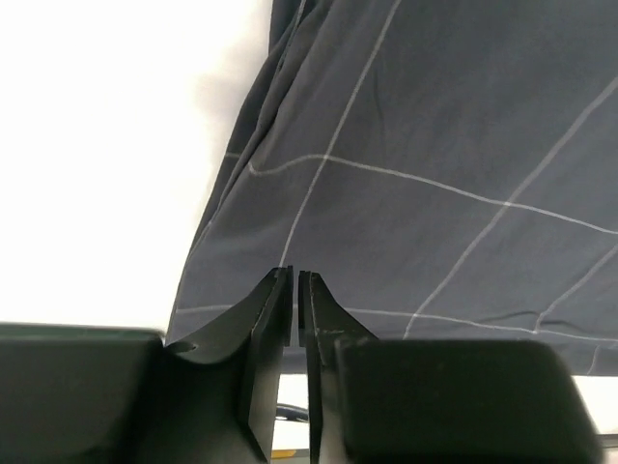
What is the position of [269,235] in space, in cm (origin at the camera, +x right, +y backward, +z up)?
(-1.7, -16.5, 0.0)

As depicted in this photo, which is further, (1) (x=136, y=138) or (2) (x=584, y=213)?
(2) (x=584, y=213)

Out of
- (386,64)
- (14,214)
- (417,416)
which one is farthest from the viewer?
(14,214)

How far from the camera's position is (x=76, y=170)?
0.449ft

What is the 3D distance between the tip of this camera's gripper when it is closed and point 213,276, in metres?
0.043

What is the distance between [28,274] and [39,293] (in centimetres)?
1.4

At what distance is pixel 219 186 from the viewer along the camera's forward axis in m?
0.143

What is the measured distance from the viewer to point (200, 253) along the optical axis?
0.158m

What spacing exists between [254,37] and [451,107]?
2.93 inches

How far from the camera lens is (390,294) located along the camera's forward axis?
0.698 ft

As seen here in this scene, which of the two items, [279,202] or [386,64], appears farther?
[279,202]

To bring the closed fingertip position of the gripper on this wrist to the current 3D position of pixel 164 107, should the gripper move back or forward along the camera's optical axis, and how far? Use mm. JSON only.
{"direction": "back", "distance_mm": 23}

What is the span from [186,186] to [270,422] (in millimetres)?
91

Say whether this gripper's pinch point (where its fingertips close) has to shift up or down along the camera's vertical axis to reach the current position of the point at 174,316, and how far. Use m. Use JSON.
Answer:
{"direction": "down", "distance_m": 0.021}

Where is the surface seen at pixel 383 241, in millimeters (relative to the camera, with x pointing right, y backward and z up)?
(36, -183, -3)

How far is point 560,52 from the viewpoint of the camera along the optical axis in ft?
0.430

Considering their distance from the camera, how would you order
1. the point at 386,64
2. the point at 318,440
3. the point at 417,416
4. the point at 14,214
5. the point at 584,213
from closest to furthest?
the point at 417,416 < the point at 318,440 < the point at 386,64 < the point at 14,214 < the point at 584,213

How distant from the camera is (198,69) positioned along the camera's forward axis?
120 mm

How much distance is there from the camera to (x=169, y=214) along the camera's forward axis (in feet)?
0.513

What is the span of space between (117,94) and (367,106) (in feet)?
0.272

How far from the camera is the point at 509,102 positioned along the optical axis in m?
0.142

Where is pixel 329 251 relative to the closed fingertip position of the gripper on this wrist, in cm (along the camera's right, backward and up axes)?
(1.6, -3.2, 0.9)

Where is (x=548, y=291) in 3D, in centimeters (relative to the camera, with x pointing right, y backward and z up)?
(15.2, -23.8, -3.5)

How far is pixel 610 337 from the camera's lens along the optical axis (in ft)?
0.967

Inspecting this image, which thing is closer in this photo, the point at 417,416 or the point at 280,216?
the point at 417,416

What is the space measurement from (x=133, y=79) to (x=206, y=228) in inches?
2.28

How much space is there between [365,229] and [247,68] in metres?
0.087
